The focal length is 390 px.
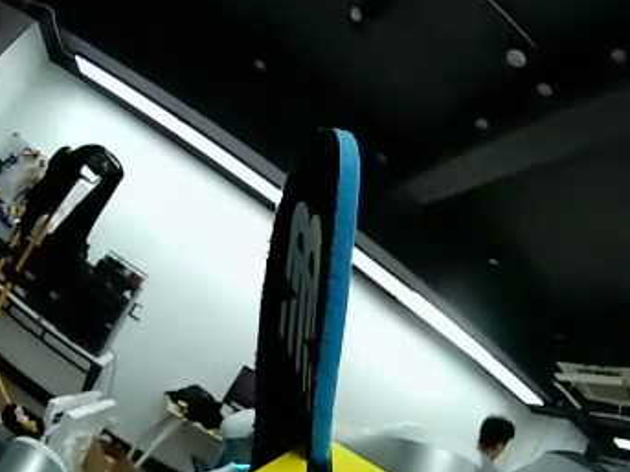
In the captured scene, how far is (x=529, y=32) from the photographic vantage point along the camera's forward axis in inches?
65.87

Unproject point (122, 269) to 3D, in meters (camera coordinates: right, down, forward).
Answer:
(-1.420, 0.202, 2.610)

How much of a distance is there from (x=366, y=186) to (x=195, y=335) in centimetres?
188.2

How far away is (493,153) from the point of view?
7.055 feet

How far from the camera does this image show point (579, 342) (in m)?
3.379

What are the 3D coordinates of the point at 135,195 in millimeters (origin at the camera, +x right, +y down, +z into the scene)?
(-1486, -377, 2985)

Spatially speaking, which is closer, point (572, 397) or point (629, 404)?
point (629, 404)

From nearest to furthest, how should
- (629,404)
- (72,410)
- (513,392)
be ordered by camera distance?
(72,410), (629,404), (513,392)

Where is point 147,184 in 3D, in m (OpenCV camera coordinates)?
(-1.396, -0.469, 3.051)

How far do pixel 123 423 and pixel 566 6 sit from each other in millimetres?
3966

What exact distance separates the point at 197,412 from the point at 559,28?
3229mm

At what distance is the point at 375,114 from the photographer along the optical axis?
2.932 m

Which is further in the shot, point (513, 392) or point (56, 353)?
point (513, 392)

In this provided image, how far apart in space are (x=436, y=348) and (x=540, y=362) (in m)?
1.282

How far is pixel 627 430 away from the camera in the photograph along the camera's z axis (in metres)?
2.948

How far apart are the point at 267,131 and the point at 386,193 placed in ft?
3.703

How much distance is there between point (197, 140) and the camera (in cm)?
295.9

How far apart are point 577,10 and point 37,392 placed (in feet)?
14.400

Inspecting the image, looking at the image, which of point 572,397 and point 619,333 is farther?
point 572,397

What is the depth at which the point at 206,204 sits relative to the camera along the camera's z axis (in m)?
3.195

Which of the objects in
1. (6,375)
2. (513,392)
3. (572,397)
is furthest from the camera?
(513,392)

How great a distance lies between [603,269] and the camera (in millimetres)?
2616

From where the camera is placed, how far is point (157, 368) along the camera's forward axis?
2.709 m
